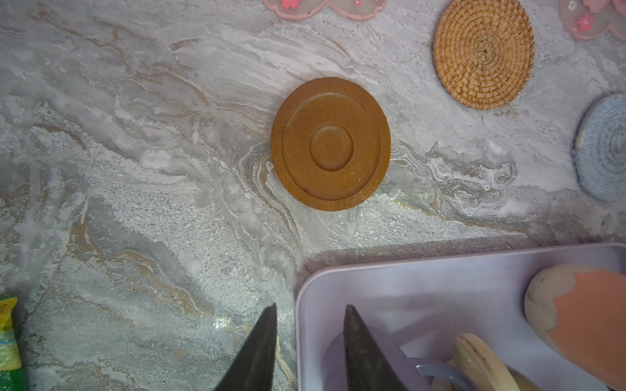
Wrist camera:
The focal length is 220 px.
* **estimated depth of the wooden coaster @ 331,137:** 199 mm.
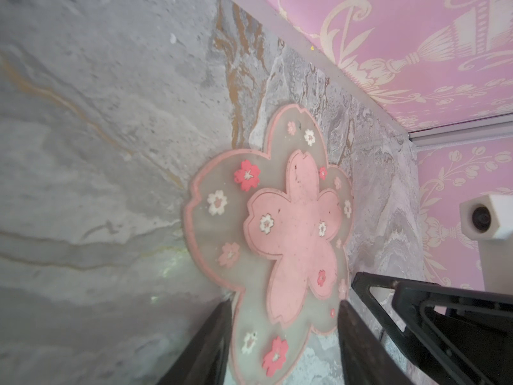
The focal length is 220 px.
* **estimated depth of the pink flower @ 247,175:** 113 mm.
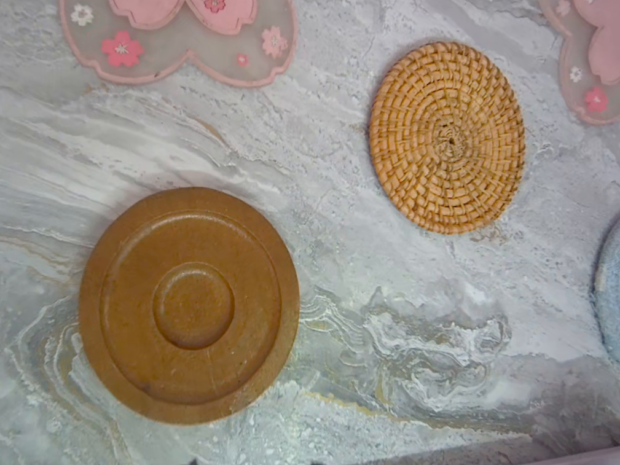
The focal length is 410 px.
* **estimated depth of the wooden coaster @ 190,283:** 209 mm.
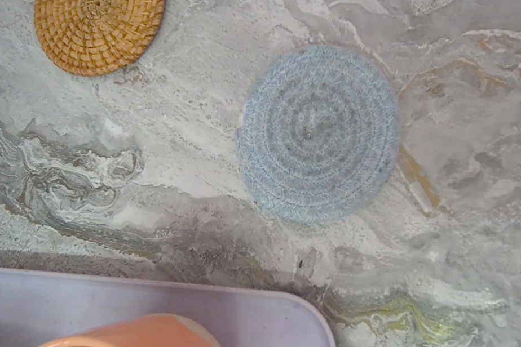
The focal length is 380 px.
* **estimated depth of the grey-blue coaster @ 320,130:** 245 mm.
